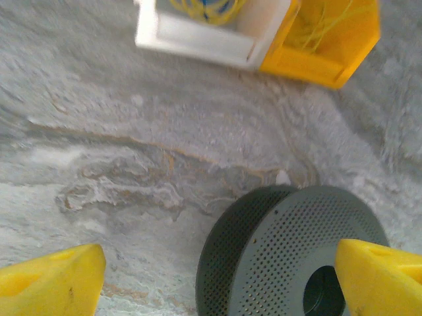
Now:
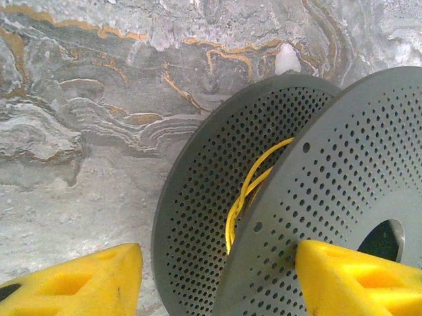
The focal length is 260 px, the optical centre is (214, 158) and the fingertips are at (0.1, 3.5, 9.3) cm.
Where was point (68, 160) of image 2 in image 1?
[176, 210]
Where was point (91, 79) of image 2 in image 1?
[193, 176]
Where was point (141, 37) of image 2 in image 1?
[215, 162]
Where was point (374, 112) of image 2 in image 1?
[311, 202]
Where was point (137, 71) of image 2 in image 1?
[211, 176]
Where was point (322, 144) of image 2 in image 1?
[283, 212]
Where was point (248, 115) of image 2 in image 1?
[260, 202]
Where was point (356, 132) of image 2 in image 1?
[300, 210]
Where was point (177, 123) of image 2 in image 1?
[224, 201]
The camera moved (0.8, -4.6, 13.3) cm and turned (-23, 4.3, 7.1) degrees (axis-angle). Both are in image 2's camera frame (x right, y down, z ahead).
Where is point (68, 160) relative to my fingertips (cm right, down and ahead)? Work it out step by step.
Same point in image 1: (176, 210)
Lens distortion: small
With the camera's turn undone = (176, 210) rotated by (23, -4.3, -7.1) degrees = (156, 110)
Parallax in x = 156 − 68 = 88 px
Pixels from centre = 156 − 214 = -58 px
Depth = (focal length × move right − pixels from centre × move ahead) ÷ parallax = (260 × 0.8 − (-58) × 13.3) ÷ 88 = (208 − (-771.4)) ÷ 88 = 979.4 ÷ 88 = 11.1 cm
Right of the camera = (x − centre x) × depth ÷ focal length = (68 − 214) × 11.1 ÷ 260 = -6.2 cm
Down from the camera = (y − centre y) × depth ÷ focal length = (160 − 158) × 11.1 ÷ 260 = 0.1 cm
From the fingertips = (right, down, depth) − fingertips = (-6.2, 0.1, 11.1) − (0.1, 3.5, 9.3) = (-6.3, -3.4, 1.8) cm
Between the fingers? no
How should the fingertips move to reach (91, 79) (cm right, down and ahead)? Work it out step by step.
Same point in image 1: (193, 176)
Lens distortion: small
With the camera's turn undone = (193, 176) rotated by (23, -4.3, -7.1) degrees = (167, 72)
Parallax in x = 167 − 91 = 76 px
Pixels from centre = 167 − 214 = -47 px
Depth = (focal length × move right − pixels from centre × move ahead) ÷ parallax = (260 × 0.8 − (-47) × 13.3) ÷ 76 = (208 − (-625.1)) ÷ 76 = 833.1 ÷ 76 = 11.0 cm
Right of the camera = (x − centre x) × depth ÷ focal length = (91 − 214) × 11.0 ÷ 260 = -5.2 cm
Down from the camera = (y − centre y) × depth ÷ focal length = (79 − 158) × 11.0 ÷ 260 = -3.3 cm
From the fingertips = (right, down, depth) − fingertips = (-5.2, -3.3, 11.0) − (0.1, 3.5, 9.3) = (-5.3, -6.8, 1.7) cm
Between the fingers? no
